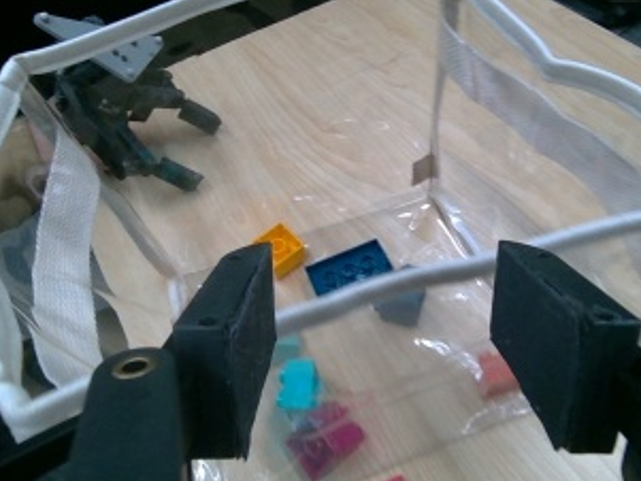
So how far away from us is the dark blue brick at pixel (350,267) in this picture in mm? A rough figure will do.
365
Depth ordering question: pixel (269,379) in front of pixel (5,167) relative to the camera?
Yes.
Distance of pixel (467,224) from the lens in mm? A rough figure will do.
384
Which one is less deep in the scene, pixel (463,230) or pixel (209,371)?
pixel (209,371)
